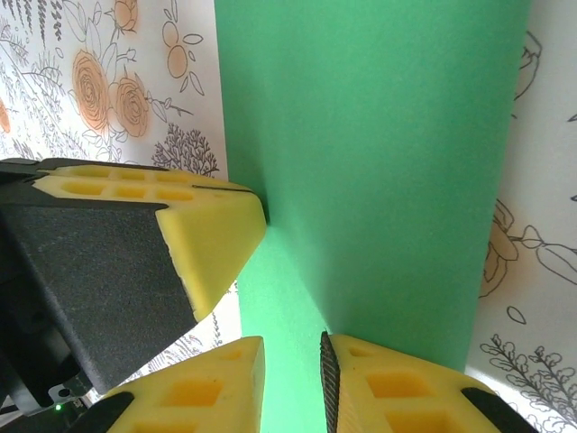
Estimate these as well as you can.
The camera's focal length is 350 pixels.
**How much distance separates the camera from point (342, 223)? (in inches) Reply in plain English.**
Measured from the camera, point (342, 223) is 3.9 inches away.

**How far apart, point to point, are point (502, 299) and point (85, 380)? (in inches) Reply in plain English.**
The distance from point (502, 299) to point (85, 380) is 4.5 inches.

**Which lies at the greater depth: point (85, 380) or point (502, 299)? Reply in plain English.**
Of point (85, 380) and point (502, 299), the one farther from the camera is point (85, 380).

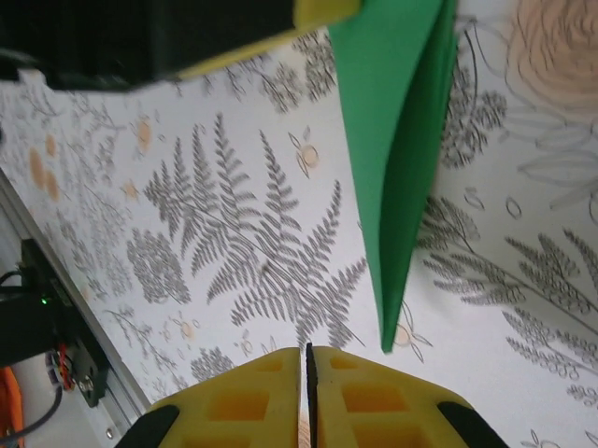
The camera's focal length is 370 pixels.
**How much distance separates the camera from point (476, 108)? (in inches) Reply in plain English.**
Measured from the camera, point (476, 108) is 4.0 inches away.

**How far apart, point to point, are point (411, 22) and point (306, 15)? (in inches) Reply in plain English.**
The distance from point (411, 22) to point (306, 15) is 1.3 inches.

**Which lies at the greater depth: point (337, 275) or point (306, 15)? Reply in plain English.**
Of point (337, 275) and point (306, 15), the one farther from the camera is point (337, 275).

